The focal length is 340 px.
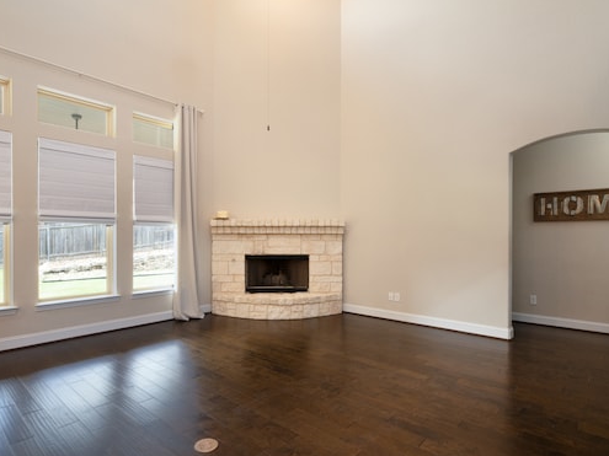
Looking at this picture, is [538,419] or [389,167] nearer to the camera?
[538,419]

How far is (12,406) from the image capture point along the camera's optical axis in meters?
2.32

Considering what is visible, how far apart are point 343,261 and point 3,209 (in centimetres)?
459

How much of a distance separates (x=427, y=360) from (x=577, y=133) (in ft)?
9.79

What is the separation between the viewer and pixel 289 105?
228 inches

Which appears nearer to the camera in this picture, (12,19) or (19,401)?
(19,401)

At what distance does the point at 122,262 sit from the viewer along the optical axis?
446 cm

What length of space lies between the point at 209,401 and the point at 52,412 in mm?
1103

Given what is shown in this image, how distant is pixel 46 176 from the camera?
381 centimetres

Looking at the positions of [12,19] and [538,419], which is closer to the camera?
[538,419]

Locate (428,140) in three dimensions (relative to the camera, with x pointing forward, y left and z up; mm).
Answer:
(4932, -1710, 1211)

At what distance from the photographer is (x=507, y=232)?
4316 millimetres

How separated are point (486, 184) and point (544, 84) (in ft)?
4.05

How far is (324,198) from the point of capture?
579 centimetres

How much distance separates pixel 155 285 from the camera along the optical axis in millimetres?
4904

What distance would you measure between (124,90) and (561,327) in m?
6.77

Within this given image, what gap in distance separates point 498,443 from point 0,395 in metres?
3.57

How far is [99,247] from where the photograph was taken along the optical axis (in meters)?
4.37

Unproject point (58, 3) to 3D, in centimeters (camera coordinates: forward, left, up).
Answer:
(392, 293, 267)

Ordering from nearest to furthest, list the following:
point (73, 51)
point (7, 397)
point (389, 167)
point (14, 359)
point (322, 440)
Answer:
point (322, 440)
point (7, 397)
point (14, 359)
point (73, 51)
point (389, 167)

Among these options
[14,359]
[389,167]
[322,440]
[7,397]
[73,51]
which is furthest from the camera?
[389,167]

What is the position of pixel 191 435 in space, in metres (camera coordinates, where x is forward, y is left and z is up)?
(2.04, 0.71, -1.30)

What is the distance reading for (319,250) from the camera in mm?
5672
